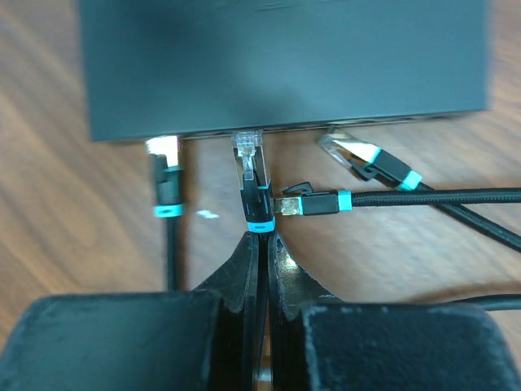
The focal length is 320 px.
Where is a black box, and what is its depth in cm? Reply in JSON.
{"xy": [176, 67], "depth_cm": 12.8}
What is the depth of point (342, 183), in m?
0.148
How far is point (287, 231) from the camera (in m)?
0.153
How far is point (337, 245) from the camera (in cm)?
15.1
